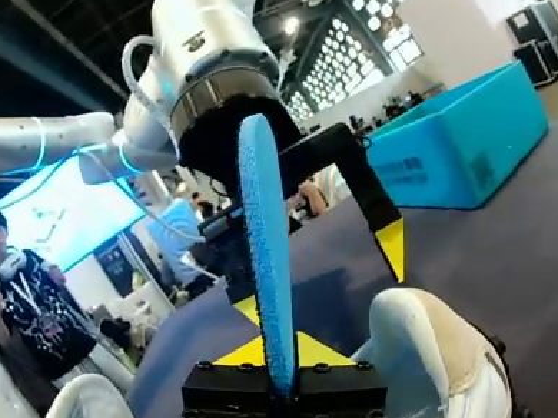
Give the range difference of the point at (445, 56) relative to the point at (472, 347). A rough figure will do. Say it as you would aloud.
one hundred eighty-five inches
Give the range difference of the point at (302, 53) relative to the point at (508, 362). A rough figure will do. Say it as you would aloud.
three hundred two inches
Give the range difference of the point at (96, 211) relative to the point at (517, 255). A rough figure will do. Say it as you would aloud.
fifty-six inches
Estimate how far from the lens the point at (397, 334) is. A rough figure will do. Say it as you would aloud.
four inches
If I drew a straight line from the point at (96, 211) to the point at (472, 347), how long would it be? A rough figure will do. Say it as you would aloud.
seventy-eight inches
